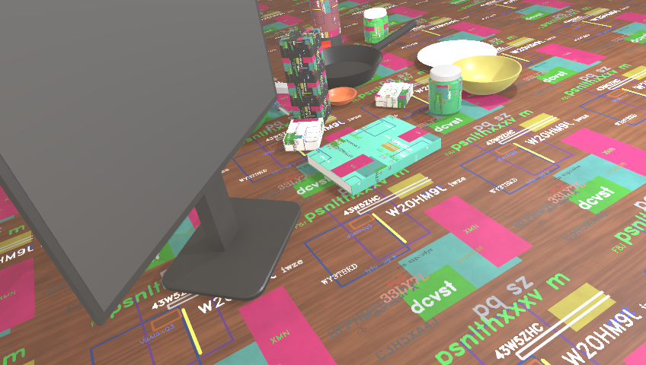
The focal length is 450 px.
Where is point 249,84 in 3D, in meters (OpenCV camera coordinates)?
(-0.122, -0.163, 0.745)

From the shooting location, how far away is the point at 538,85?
1047 millimetres

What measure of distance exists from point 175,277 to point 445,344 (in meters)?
0.401

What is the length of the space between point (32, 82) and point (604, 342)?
640 mm

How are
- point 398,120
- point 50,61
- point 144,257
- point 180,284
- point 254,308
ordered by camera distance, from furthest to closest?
point 398,120
point 180,284
point 254,308
point 144,257
point 50,61

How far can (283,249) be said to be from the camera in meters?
0.707

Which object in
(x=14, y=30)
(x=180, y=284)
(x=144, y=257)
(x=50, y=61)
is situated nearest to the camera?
(x=14, y=30)

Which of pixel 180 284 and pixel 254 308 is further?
pixel 180 284

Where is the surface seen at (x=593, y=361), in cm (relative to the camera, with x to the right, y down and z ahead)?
(30.0, 19.9, 49.9)

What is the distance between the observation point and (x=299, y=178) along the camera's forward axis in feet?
2.862

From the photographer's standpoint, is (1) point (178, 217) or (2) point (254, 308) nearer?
(1) point (178, 217)

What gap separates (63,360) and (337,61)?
3.350 feet

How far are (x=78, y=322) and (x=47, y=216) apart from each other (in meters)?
0.329

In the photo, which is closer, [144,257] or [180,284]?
[144,257]

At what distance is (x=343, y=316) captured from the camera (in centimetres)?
59.4

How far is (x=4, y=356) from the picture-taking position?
619 millimetres

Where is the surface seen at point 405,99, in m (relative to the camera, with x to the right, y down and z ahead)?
(0.192, -0.192, 1.047)

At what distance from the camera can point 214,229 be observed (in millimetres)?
690

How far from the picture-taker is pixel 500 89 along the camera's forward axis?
3.296 feet

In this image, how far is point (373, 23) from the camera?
1381 mm

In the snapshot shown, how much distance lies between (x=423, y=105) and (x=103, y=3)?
753 millimetres

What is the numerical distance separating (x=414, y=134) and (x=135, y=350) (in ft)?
2.030

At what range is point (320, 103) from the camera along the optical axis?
3.284ft
